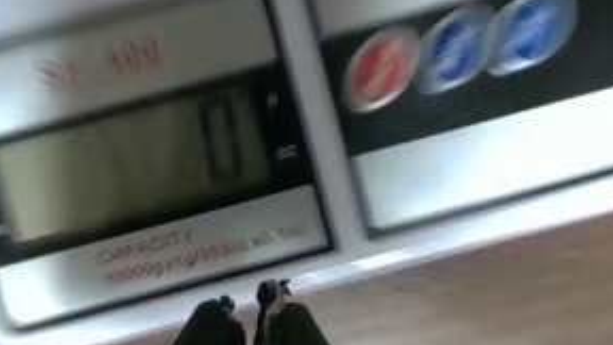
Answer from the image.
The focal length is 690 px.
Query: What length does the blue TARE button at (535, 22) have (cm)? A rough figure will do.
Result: Around 2 cm, longest side.
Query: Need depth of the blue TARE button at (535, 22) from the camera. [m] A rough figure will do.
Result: Roughly 0.13 m.
